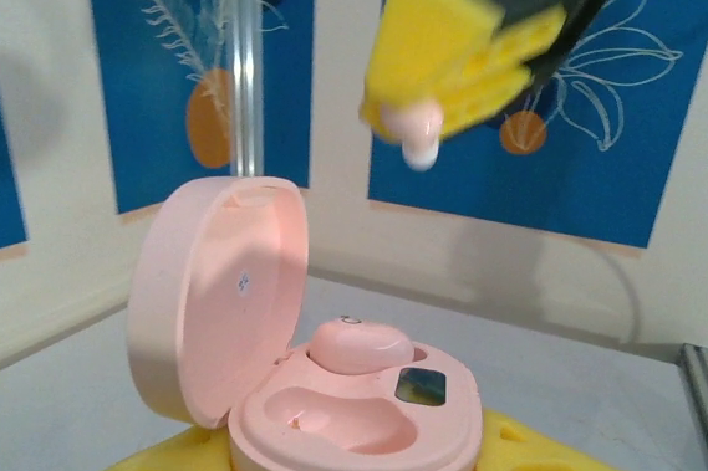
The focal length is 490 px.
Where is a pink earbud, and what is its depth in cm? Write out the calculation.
Position in the image: (347, 347)
Edge pixels: (312, 339), (412, 360)
Size in pixels = √((412 - 312)² + (360 - 339)²) = 102 px
True size ≈ 2.0 cm
Depth = focal length × true size / size in pixels = 490 × 2.0 / 102 = 9.6 cm
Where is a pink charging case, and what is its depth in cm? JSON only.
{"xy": [356, 424], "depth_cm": 7.6}
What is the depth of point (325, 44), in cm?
76.7
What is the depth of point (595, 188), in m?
0.67
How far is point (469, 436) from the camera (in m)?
0.07
